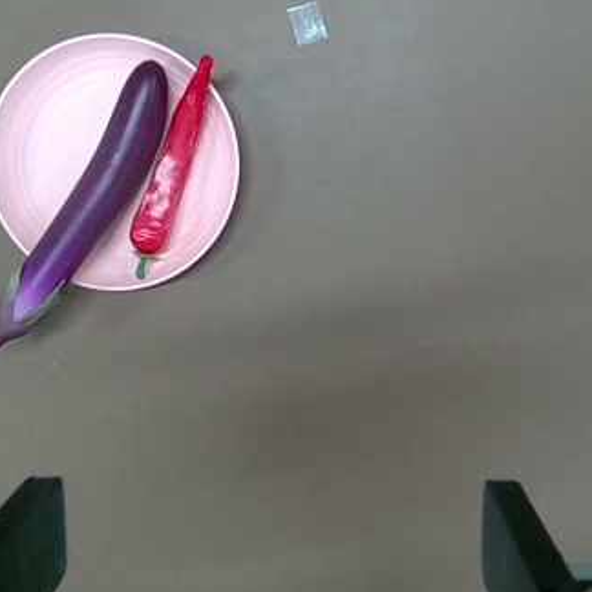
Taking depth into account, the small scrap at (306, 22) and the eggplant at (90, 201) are 22cm apart.
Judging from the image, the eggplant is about 22cm long.
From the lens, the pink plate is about 56cm away.
